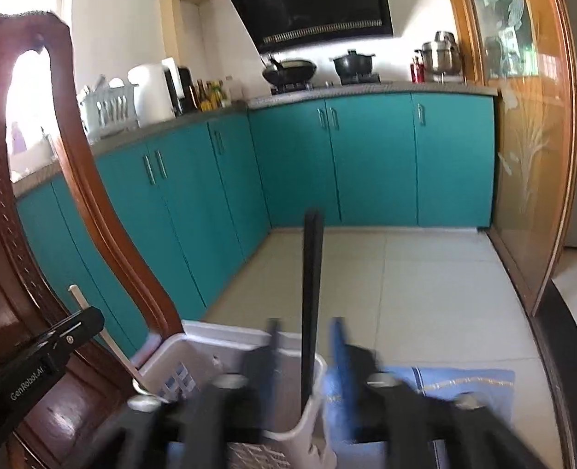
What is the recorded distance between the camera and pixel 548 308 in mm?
729

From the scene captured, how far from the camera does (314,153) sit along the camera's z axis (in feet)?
4.719

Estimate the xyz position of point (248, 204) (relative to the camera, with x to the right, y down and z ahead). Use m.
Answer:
(-0.211, -0.157, 1.468)

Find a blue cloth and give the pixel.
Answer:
(432, 389)

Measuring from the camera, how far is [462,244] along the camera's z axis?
4.180 ft

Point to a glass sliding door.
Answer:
[528, 149]

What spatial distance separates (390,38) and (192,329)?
1.933 m

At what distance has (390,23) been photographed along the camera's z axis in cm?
130.3

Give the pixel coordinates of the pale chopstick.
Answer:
(116, 351)

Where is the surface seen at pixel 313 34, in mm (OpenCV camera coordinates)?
(135, -1289, 1489)

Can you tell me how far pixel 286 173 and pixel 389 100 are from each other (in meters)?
0.672

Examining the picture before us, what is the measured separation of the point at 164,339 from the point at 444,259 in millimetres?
1256

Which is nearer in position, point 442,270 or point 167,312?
point 167,312

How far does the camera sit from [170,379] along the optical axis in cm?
20.0

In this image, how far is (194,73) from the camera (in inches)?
66.45

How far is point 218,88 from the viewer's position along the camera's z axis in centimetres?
179.6

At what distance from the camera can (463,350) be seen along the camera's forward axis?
0.742m

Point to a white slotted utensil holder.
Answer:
[293,445]

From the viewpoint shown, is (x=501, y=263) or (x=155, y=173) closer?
(x=155, y=173)

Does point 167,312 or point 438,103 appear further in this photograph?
point 438,103

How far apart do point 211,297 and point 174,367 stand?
3.265 ft
